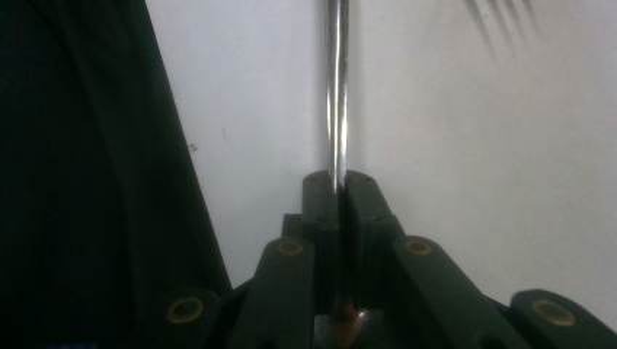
1. Judging from the image, how far is the thin steel rod at pixel <335, 87> from the point at <262, 172>, in cm? Digits only.
4.0
2. In this picture, how far from the camera is the thin steel rod at pixel <335, 87>, in cm? Digits only.
11.4
3. The point at <352, 133> is less than 5 cm from camera, true? Reply YES or NO.
NO.
4. depth of the point at <600, 172>
Report lengths in cm. Digits only.
10.8
5. What distance is the point at <469, 23> from the camera at, in cm? Digits only.
11.2
6. The point at <105, 150> closer than 30 cm to the lens? Reply YES or NO.
YES.
